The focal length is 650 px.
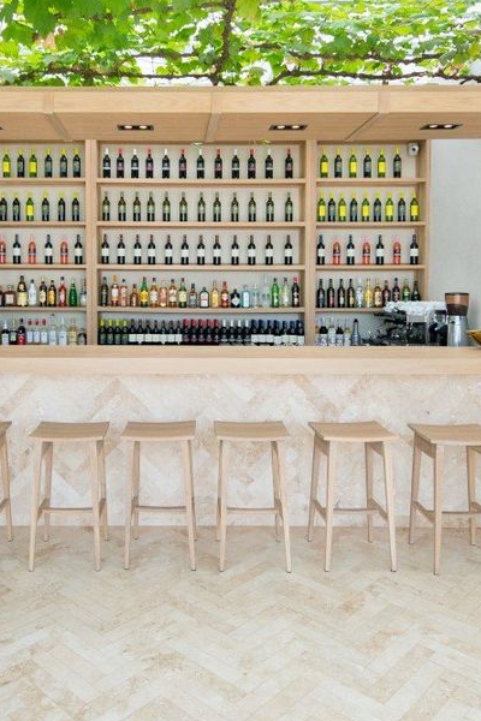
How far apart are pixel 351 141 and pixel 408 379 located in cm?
190

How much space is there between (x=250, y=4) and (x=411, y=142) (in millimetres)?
2510

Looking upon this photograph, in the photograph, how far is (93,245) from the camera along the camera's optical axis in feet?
14.5

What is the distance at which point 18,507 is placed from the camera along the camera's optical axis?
11.0 feet

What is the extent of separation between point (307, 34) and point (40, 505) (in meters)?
2.97

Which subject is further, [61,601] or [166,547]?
[166,547]

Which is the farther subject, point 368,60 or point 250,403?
point 368,60

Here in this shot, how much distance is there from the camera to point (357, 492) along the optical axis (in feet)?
11.4

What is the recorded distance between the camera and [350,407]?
336 centimetres

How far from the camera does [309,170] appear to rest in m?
4.36

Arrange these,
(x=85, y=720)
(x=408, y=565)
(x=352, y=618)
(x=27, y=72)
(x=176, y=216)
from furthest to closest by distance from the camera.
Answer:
(x=176, y=216) → (x=27, y=72) → (x=408, y=565) → (x=352, y=618) → (x=85, y=720)

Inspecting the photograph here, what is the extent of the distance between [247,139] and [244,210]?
3.05ft

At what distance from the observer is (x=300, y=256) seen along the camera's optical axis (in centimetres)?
464

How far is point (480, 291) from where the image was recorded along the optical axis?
4.57 metres

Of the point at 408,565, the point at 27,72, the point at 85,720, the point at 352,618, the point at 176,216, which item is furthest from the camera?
the point at 176,216

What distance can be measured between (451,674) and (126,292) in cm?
310

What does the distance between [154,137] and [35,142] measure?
103cm

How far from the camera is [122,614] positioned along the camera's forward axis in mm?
2560

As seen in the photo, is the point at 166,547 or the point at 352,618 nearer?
the point at 352,618

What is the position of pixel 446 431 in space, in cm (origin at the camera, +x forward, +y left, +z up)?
(303, -91, -30)

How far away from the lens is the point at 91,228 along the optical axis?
438 centimetres

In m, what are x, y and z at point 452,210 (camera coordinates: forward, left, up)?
(4.67, -1.53, 1.10)

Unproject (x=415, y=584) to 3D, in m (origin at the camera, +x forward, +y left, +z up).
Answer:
(2.88, -0.71, -0.89)
